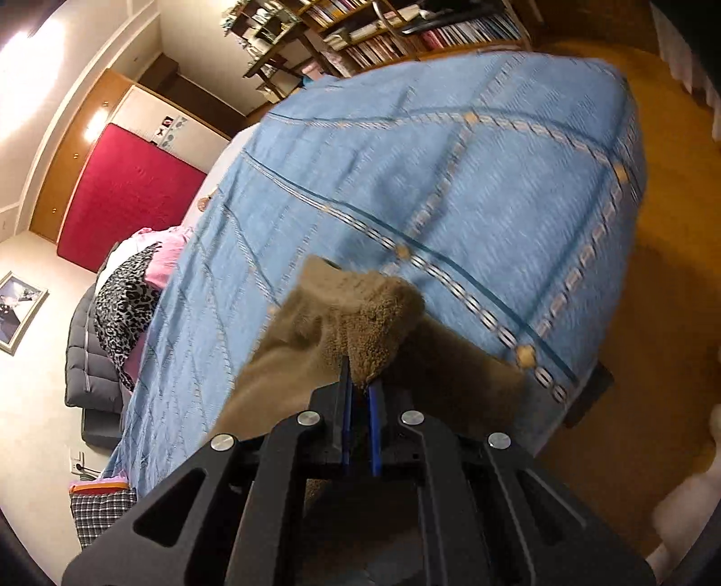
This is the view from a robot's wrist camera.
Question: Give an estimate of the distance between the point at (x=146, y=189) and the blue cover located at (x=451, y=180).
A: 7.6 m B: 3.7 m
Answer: B

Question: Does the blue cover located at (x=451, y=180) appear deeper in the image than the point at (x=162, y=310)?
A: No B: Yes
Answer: A

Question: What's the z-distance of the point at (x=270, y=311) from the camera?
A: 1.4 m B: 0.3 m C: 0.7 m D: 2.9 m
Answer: B

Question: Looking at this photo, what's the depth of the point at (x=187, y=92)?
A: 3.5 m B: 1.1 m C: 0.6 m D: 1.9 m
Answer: A

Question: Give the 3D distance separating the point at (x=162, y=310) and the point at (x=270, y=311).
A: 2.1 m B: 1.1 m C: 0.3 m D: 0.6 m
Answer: D

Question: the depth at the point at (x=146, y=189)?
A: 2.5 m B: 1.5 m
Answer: A

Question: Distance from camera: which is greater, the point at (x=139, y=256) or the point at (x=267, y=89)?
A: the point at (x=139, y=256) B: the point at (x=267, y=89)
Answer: B

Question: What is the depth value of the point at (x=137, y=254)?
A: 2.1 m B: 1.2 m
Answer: B

